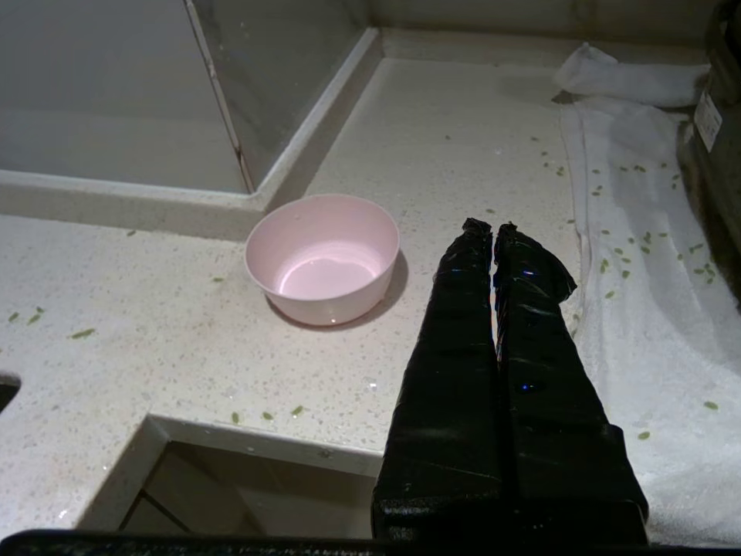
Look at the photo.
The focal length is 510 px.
width of the pink bowl at (323, 245) - 11.5cm
the pink bowl at (323, 245) depth from viewpoint - 44.0cm
